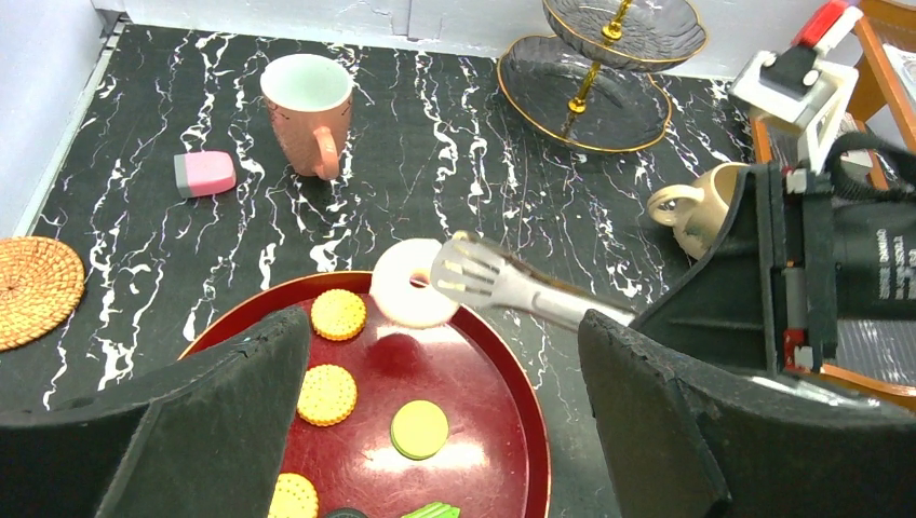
Which direction in the camera image, right or left, would you advise sending the gripper so it ends up nearer the small pink block at pixel (204,167)?
A. right
B. left
Answer: B
In a Cartesian frame with y pointing up over the image, would subtracting the y of the beige mug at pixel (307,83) from the y of the small pink block at pixel (204,167) give a negative or positive number?
A. positive
B. negative
Answer: B
Suppose I flip the picture like a mirror. Where does the small pink block at pixel (204,167) land relative to the white donut: right or left?
A. left
B. right
Answer: B
Is the strip of image to the left of the beige mug narrower than the strip to its right?
A. no
B. yes
Answer: B
If someone wants to set a spoon beside the beige mug on the same side as the gripper, which side, right or left, in the camera's view should they use?
A. right
B. left
Answer: A
